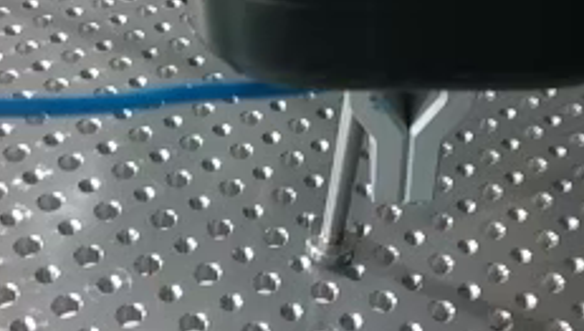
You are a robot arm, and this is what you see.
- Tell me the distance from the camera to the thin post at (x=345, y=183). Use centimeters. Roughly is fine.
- about 25 centimeters
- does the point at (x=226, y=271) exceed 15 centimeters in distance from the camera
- yes
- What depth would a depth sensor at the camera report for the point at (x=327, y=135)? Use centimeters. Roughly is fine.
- about 31 centimeters
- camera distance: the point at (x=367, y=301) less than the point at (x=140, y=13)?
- yes
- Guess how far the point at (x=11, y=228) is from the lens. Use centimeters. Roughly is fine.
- about 27 centimeters
